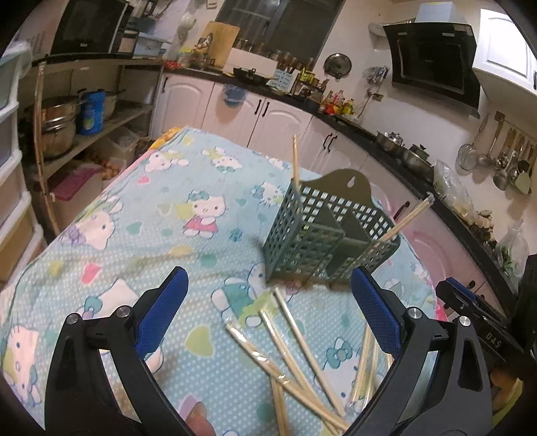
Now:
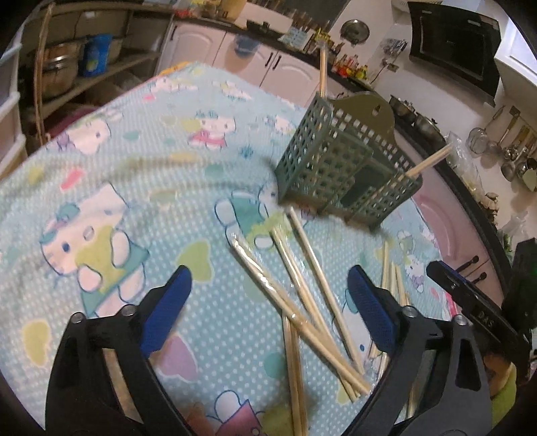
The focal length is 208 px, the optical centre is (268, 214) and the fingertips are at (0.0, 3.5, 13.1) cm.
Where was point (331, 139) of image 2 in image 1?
[304, 231]
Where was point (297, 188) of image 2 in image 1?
[280, 269]
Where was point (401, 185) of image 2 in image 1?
[378, 249]
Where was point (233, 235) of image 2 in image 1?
[228, 319]
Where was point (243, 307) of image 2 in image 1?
[239, 373]
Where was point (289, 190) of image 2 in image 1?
[274, 271]
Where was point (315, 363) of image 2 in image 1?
[299, 409]
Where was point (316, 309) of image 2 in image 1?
[299, 370]
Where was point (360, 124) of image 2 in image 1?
[336, 198]
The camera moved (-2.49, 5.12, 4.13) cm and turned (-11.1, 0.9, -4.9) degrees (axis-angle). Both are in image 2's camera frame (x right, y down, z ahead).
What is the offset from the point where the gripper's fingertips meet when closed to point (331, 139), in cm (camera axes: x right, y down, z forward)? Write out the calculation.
Same point in image 1: (304, 231)
Lens distortion: too large to triangulate
Depth ≈ 18.6 cm
Right of the camera ≈ 6.2 cm
Down from the camera ≈ -7.2 cm
From the fingertips = (right, down, depth) − fingertips = (6.2, -7.2, 18.6) − (0.0, 3.5, 13.1) = (6.2, -10.7, 5.5) cm
Between the fingers? no
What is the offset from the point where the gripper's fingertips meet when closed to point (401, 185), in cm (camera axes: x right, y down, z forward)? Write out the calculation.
Same point in image 1: (378, 249)
Lens distortion: too large to triangulate
Depth ≈ 23.4 cm
Right of the camera ≈ 17.9 cm
Down from the camera ≈ -3.8 cm
From the fingertips = (right, down, depth) − fingertips = (17.9, -3.8, 23.4) − (0.0, 3.5, 13.1) = (17.9, -7.3, 10.3) cm
Between the fingers? no
